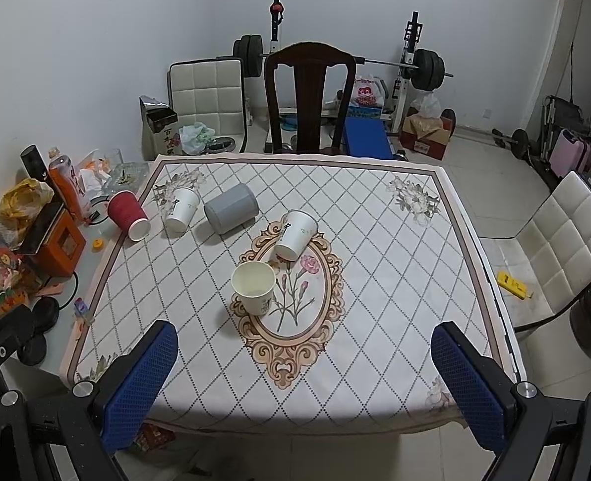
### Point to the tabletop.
[356, 346]

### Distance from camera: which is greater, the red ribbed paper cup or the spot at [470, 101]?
spot at [470, 101]

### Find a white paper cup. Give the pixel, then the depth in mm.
[296, 235], 618 millimetres

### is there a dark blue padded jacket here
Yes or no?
No.

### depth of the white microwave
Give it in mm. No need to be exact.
Not in the image.

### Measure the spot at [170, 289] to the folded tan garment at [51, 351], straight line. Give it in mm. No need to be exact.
Folded tan garment not found.

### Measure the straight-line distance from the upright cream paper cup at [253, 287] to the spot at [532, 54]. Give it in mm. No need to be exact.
3190

